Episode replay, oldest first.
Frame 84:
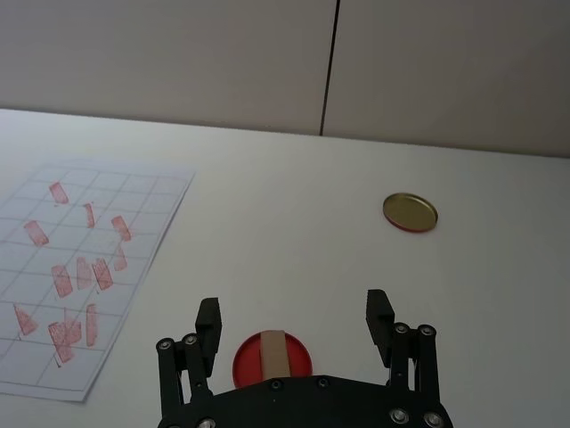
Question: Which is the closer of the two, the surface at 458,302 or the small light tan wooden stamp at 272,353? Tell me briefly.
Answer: The small light tan wooden stamp at 272,353, I think.

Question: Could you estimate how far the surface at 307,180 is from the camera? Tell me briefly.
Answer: 440mm, roughly.

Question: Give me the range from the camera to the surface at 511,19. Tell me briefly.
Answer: 385mm.

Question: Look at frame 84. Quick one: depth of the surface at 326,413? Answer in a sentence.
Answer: The depth is 100mm.

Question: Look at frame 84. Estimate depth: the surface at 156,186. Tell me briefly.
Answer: Approximately 421mm.

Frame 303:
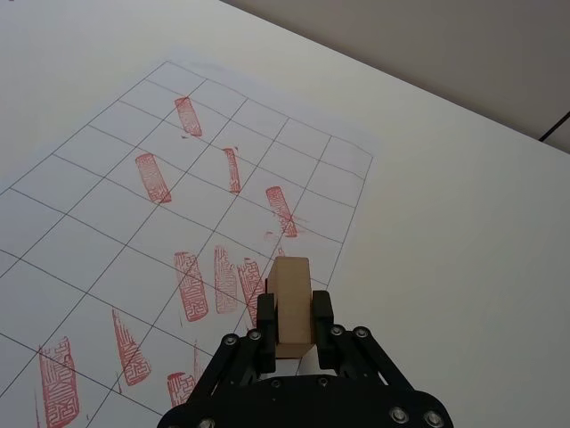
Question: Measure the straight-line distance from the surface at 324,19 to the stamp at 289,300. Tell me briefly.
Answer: Straight line: 291mm.

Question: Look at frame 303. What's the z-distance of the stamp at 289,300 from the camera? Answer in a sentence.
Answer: It's 162mm away.

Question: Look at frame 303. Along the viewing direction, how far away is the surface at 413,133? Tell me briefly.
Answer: Somewhere near 277mm.

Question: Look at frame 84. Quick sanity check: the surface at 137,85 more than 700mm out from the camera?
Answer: no

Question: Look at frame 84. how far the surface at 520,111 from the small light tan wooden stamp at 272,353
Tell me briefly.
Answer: Roughly 448mm in a straight line.

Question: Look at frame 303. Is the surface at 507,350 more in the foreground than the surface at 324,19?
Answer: yes

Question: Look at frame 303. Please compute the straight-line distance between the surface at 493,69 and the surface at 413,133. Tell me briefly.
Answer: Around 115mm, point to point.

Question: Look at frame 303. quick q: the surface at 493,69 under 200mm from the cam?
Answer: no

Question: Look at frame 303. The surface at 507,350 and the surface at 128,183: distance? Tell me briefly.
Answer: About 245mm apart.

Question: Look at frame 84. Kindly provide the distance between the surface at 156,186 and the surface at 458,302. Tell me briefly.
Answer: 350mm or so.

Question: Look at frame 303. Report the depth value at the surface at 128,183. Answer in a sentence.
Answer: I'd say 214mm.

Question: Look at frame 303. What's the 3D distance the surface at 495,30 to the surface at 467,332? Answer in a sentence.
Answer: It comes to 251mm.

